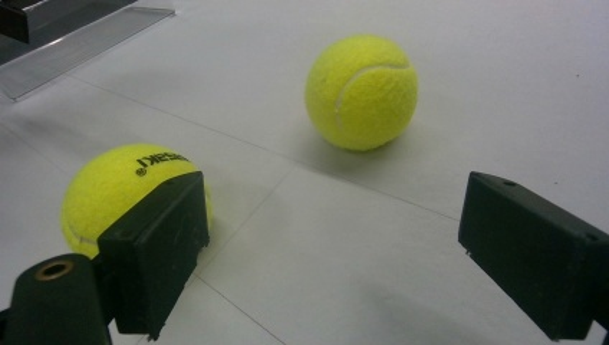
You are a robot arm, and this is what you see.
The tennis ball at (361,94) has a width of 6.2 cm.
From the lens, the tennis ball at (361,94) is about 16.1 cm away.
